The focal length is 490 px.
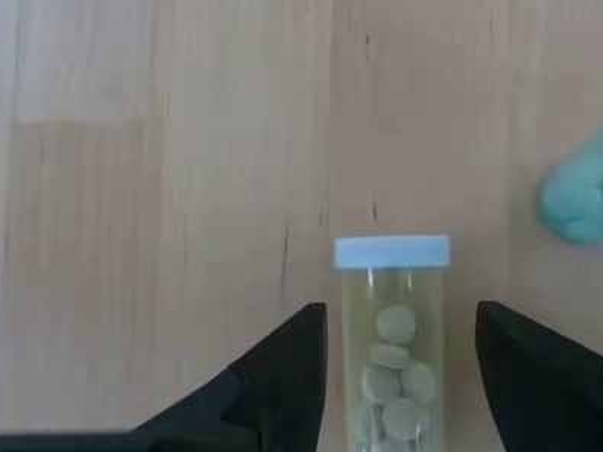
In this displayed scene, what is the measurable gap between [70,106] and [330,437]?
0.12 meters

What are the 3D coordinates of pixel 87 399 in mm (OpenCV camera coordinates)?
(-59, 48, 143)

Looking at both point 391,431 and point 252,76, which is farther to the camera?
point 252,76

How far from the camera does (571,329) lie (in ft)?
0.37

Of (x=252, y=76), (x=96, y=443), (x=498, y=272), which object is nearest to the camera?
(x=96, y=443)

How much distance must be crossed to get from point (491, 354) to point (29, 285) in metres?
0.13

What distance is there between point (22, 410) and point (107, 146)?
0.258 feet

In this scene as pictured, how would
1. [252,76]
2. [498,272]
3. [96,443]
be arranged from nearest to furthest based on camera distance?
[96,443] < [498,272] < [252,76]

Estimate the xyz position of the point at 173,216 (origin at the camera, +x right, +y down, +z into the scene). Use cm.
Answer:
(-3.4, -0.3, 14.1)

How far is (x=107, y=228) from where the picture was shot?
146mm

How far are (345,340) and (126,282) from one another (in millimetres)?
63

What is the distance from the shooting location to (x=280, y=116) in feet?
0.45

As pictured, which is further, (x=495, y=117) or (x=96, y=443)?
(x=495, y=117)

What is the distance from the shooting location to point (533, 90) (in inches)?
4.71

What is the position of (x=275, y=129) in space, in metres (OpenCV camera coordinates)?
(-0.006, -0.026, 0.136)

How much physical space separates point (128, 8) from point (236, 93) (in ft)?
0.14

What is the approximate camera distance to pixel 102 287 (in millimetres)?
145

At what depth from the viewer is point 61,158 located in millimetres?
152

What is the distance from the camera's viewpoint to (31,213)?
0.15 meters

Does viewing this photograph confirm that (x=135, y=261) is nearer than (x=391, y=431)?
No

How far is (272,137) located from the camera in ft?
0.45

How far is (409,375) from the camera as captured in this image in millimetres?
119

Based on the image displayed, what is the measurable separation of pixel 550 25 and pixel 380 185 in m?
0.06
